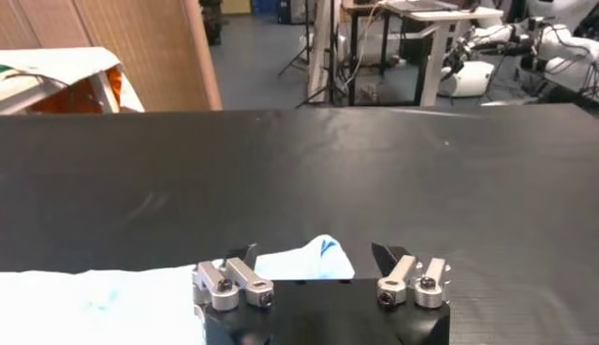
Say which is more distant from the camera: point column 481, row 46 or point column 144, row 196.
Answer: point column 481, row 46
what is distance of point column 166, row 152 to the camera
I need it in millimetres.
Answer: 434
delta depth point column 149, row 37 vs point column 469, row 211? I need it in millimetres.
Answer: 1358
